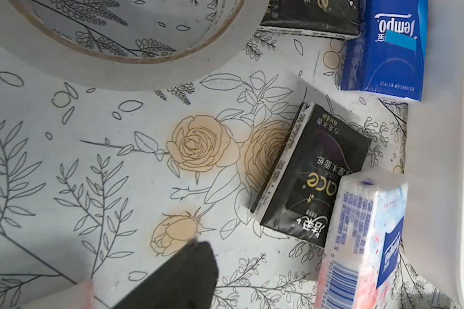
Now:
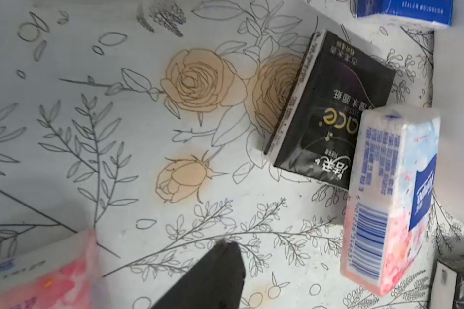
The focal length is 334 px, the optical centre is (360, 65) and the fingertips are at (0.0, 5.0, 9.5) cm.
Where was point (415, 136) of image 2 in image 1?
[385, 202]
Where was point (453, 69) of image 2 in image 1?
[422, 141]
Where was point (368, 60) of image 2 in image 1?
[348, 130]
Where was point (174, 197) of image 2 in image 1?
[166, 250]
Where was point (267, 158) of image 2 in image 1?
[253, 216]
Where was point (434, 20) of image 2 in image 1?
[406, 96]
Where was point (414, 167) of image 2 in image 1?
[384, 230]
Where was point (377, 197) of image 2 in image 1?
[350, 256]
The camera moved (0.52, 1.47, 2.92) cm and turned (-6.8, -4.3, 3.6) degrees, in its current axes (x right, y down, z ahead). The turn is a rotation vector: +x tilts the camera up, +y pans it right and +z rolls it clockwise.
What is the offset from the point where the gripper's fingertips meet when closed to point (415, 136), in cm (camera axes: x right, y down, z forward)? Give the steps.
Same point in image 1: (385, 202)
Lens distortion: small, but non-square pixels can throw off triangulation
Depth by eye ≈ 15.0 cm
Right of the camera ≈ 2.4 cm
Down from the camera ≈ 3.0 cm
From the fingertips = (right, down, depth) − fingertips = (2.4, 3.0, 15.0) − (0.0, 5.0, 9.5) = (2.4, -2.0, 5.5) cm
Between the fingers? no
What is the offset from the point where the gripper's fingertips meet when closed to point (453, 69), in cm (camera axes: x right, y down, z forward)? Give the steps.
Same point in image 1: (422, 141)
Lens distortion: small, but non-square pixels can throw off triangulation
Depth by eye ≈ 20.0 cm
Right of the camera = (x − centre x) × depth ÷ focal length = (453 − 360) × 20.0 ÷ 334 = 5.6 cm
Down from the camera = (y − centre y) × depth ÷ focal length = (69 − 65) × 20.0 ÷ 334 = 0.2 cm
From the fingertips = (right, down, depth) − fingertips = (5.6, 0.2, 20.0) − (0.0, 5.0, 9.5) = (5.6, -4.8, 10.5) cm
Between the fingers? no
